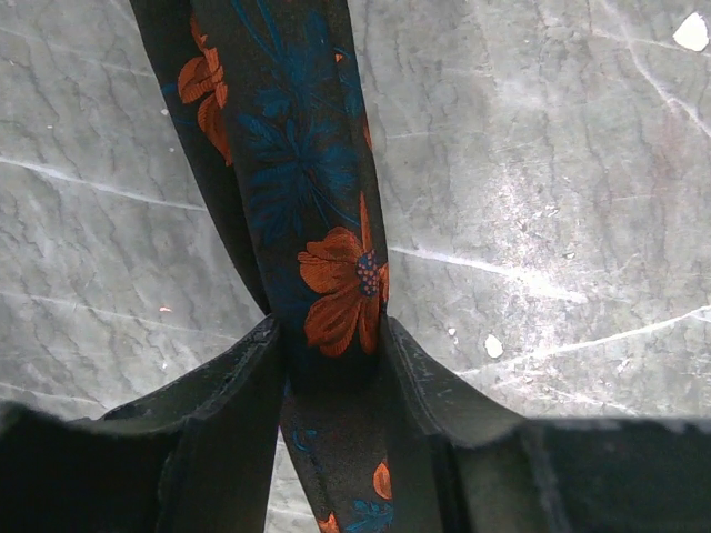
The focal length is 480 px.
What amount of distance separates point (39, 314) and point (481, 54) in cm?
15.5

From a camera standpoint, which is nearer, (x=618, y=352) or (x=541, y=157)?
(x=541, y=157)

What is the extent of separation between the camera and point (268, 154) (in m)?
0.118

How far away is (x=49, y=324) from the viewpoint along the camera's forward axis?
0.495ft

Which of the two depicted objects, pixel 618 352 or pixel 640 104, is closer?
pixel 640 104

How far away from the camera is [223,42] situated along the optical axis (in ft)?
0.369

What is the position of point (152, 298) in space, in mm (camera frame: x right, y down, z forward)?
(-64, 10, 150)

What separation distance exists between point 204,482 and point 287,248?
0.218 feet

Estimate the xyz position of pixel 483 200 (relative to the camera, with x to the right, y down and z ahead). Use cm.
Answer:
(3.9, -2.0, 14.5)

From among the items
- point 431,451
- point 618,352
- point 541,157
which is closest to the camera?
point 431,451

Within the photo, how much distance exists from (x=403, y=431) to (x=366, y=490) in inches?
2.86

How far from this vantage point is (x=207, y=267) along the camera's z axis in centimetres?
14.7

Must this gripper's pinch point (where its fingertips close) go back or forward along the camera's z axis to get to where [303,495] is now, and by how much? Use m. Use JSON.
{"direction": "forward", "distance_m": 0.025}

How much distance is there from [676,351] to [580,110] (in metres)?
0.090

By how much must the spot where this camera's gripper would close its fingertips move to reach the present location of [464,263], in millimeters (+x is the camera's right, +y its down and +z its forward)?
(41, -19, 1)

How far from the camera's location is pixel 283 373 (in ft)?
0.468

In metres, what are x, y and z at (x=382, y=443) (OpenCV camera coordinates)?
(0.008, 0.053, 0.144)

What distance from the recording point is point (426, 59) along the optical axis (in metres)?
0.132

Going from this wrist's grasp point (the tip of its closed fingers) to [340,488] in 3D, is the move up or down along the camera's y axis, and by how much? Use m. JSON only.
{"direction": "down", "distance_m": 0.051}

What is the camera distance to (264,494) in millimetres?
119

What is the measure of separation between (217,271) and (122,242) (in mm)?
29

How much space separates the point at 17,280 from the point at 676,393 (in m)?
0.222

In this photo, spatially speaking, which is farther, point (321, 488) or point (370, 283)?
point (321, 488)

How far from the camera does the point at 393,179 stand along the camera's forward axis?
14.1cm

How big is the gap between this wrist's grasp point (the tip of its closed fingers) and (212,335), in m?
0.040

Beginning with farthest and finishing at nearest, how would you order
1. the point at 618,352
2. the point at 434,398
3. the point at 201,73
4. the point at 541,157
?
the point at 618,352
the point at 541,157
the point at 201,73
the point at 434,398

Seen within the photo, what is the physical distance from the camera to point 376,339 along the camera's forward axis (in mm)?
135
